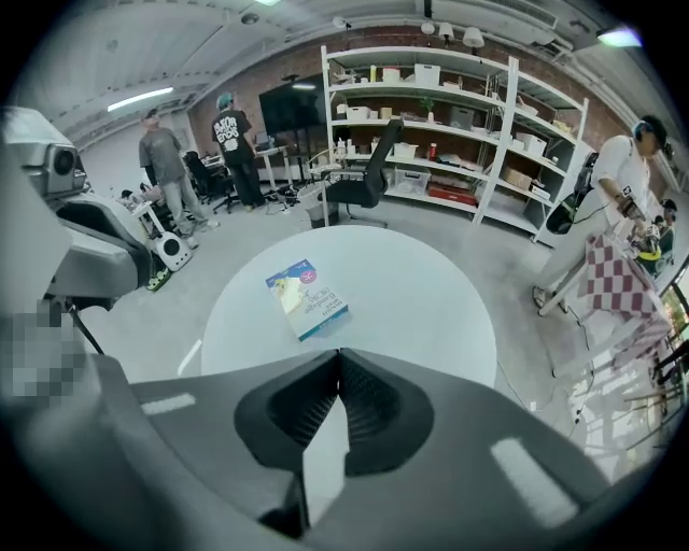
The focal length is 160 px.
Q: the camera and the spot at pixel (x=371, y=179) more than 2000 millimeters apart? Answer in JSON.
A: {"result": false}
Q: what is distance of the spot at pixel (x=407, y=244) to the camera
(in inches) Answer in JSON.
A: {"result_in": 14.4}
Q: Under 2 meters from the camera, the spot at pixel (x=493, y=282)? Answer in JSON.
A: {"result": true}
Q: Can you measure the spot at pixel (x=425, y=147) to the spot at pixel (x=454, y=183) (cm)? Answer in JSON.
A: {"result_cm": 70.0}
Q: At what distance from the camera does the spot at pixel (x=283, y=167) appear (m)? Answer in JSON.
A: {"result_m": 2.942}
